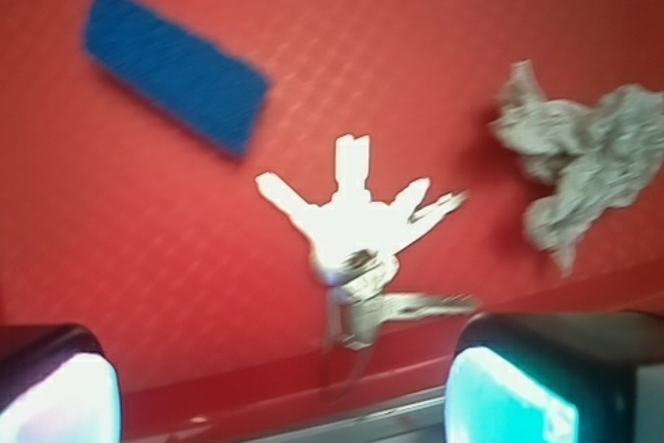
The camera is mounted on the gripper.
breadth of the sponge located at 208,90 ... 3 cm
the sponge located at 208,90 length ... 7 cm
